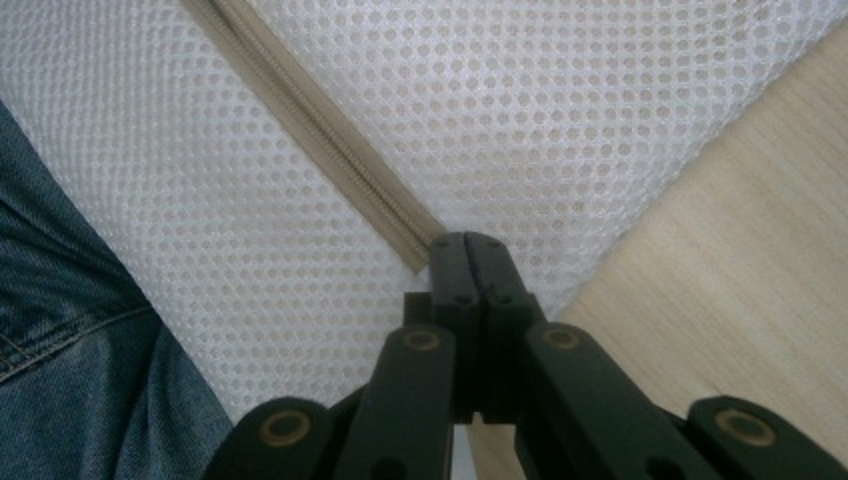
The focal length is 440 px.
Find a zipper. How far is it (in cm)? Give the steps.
Location: (331, 141)
Edges: (295, 139), (334, 105)
Apparent span = sqrt((334 - 295)^2 + (139 - 105)^2) = 52 px
True span ≈ 1.2 cm
Depth = focal length * true span / apparent span = 440 * 1.2 / 52 = 10.2 cm
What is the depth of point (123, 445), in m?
0.183
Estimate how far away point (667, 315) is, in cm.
10.4
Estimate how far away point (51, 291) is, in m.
0.197
